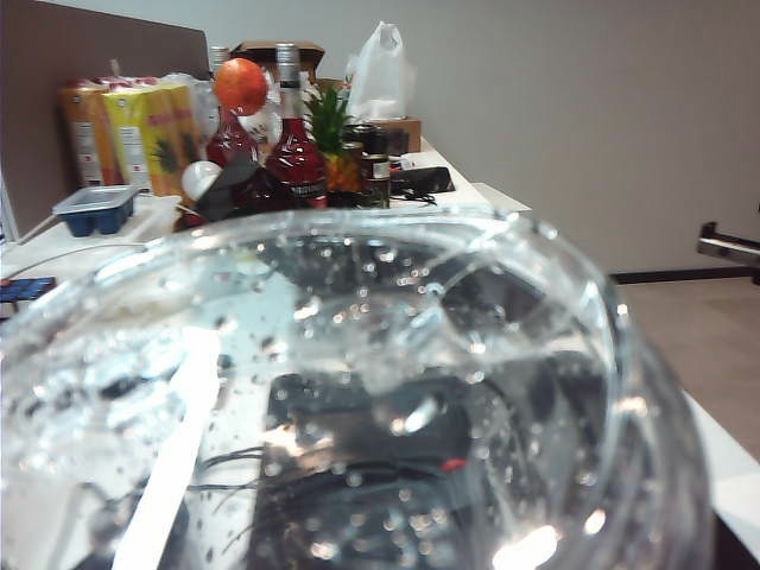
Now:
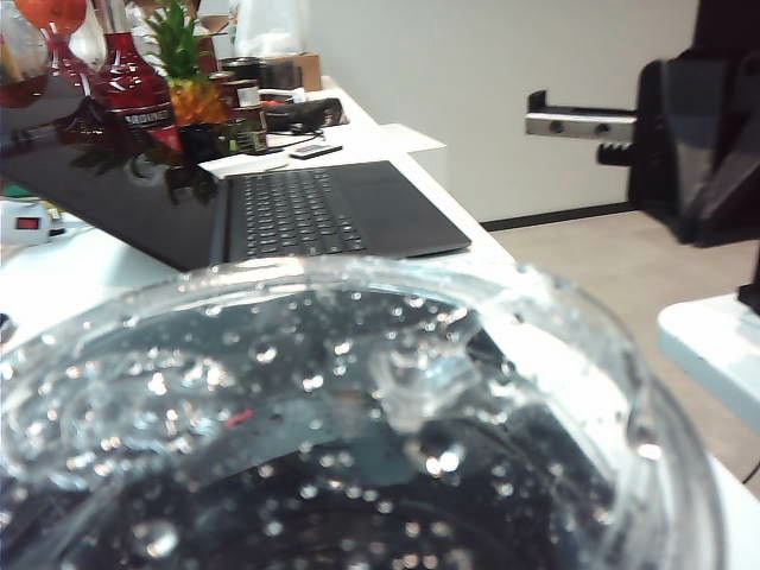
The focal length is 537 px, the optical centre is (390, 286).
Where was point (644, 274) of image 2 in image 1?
[716, 346]
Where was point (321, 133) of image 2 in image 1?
[432, 200]
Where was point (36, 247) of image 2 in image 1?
[225, 295]
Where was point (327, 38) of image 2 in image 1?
[422, 101]
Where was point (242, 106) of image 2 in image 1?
[375, 178]
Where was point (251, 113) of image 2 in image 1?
[381, 183]
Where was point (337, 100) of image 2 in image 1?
[447, 170]
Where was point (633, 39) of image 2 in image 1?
[717, 115]
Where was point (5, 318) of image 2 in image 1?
[229, 364]
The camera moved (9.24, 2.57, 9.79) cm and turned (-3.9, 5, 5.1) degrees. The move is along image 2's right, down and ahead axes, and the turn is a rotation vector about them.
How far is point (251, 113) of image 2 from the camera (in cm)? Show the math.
In image 1: (381, 183)
Lens distortion: small
With the camera's turn undone = (381, 183) rotated by (3.9, -5, -5.1) degrees = (322, 147)
Disparity in x = 322 − 251 = 71 px
Pixels from centre = 322 − 390 = -68 px
Depth = (focal length × move right − pixels from centre × move ahead) ÷ disparity = (537 × 9.24 − (-68) × 9.79) ÷ 71 = (4961.88 − (-665.72)) ÷ 71 = 5627.6 ÷ 71 = 79.3 cm
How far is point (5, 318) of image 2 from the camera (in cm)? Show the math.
In image 1: (229, 364)
Lens distortion: small
With the camera's turn undone = (229, 364) rotated by (3.9, -5, -5.1) degrees = (184, 345)
Disparity in x = 184 − 5 = 179 px
Pixels from centre = 184 − 390 = -206 px
Depth = (focal length × move right − pixels from centre × move ahead) ÷ disparity = (537 × 9.24 − (-206) × 9.79) ÷ 179 = (4961.88 − (-2016.74)) ÷ 179 = 6978.62 ÷ 179 = 39.0 cm
